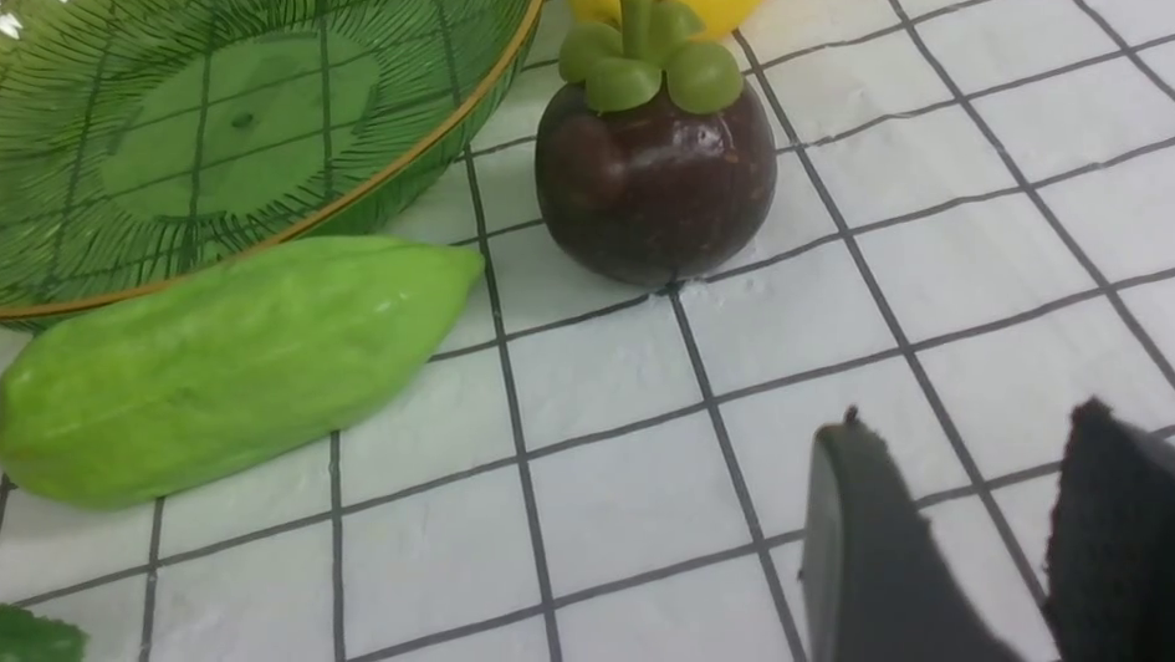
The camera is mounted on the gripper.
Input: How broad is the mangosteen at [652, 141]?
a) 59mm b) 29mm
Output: a) 59mm
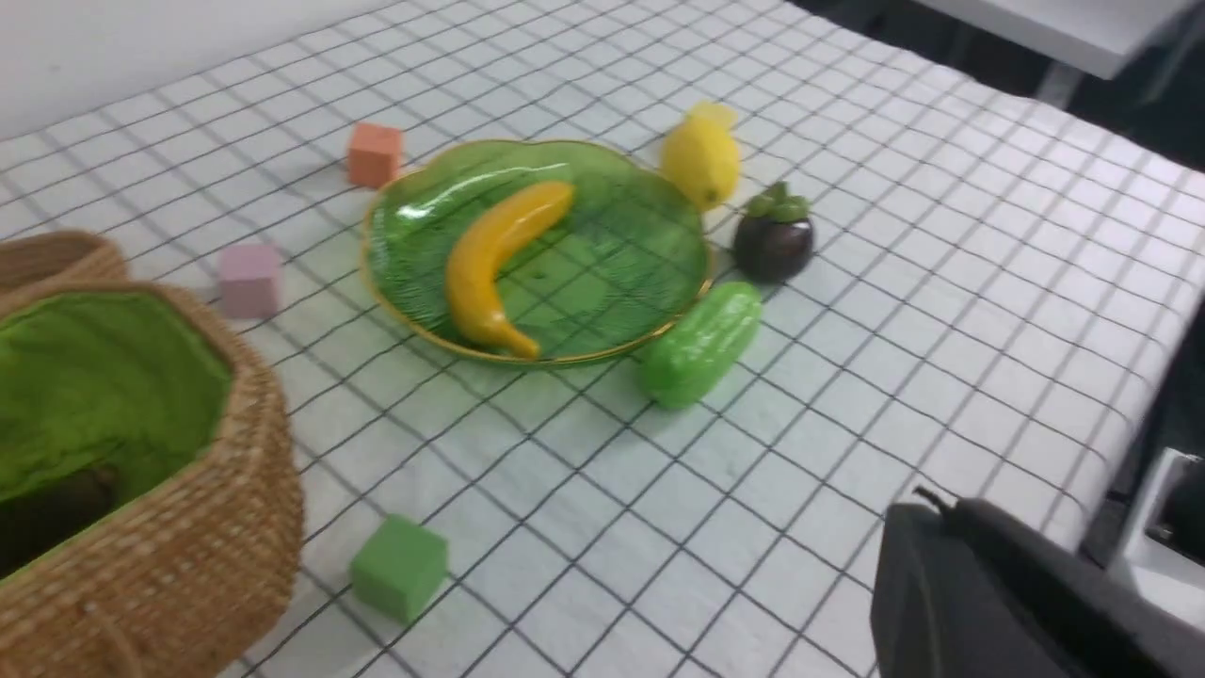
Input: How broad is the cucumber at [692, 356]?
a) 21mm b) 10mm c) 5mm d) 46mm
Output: d) 46mm
